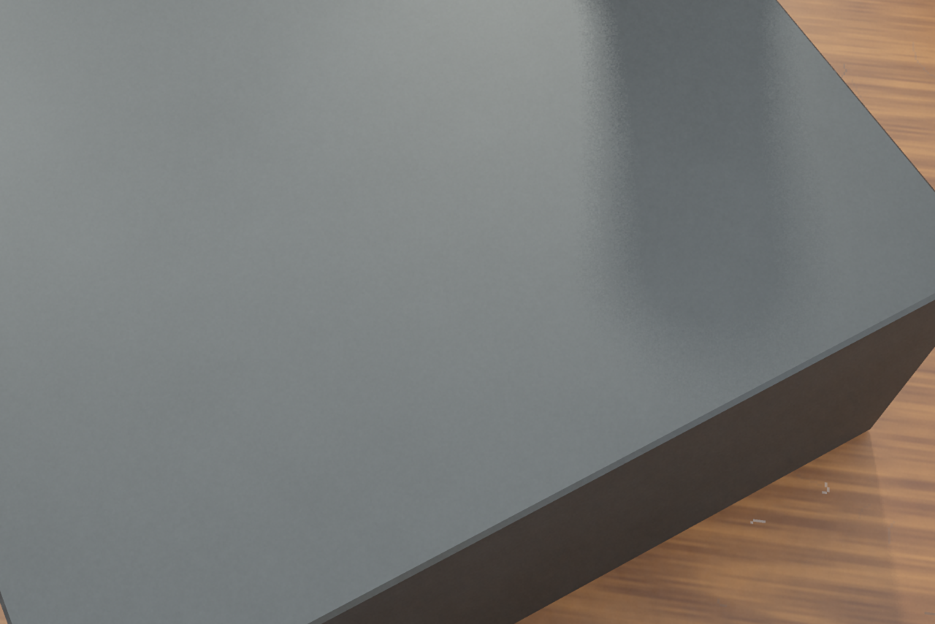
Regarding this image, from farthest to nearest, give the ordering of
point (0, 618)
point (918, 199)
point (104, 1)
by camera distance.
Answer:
point (0, 618), point (104, 1), point (918, 199)

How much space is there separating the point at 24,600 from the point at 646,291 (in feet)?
0.364

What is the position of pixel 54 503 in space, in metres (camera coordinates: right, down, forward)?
(-0.065, 0.030, 0.192)

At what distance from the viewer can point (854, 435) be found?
10.85 inches

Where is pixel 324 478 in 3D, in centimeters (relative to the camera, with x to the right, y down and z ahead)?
(-2.3, 2.6, 19.3)

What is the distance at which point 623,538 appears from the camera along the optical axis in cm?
24.3

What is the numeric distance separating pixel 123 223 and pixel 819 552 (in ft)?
0.535

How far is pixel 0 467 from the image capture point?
19.5 centimetres

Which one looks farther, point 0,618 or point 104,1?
point 0,618

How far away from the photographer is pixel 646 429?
19.6cm

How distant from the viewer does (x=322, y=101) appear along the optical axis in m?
0.225

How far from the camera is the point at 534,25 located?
23.2 centimetres

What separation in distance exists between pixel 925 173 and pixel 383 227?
0.164 meters

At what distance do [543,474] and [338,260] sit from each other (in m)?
0.052

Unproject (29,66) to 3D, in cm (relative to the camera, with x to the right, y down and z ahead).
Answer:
(-8.3, -4.6, 23.0)

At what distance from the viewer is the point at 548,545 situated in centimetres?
21.5

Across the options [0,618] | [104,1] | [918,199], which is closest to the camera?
[918,199]

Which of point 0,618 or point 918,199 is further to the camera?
point 0,618

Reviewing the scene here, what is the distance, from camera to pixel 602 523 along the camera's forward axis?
22.2cm

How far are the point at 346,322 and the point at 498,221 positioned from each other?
3.2 centimetres

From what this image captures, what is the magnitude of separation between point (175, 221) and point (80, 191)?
0.019 meters

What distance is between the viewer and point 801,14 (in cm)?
33.3

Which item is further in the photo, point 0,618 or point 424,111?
point 0,618
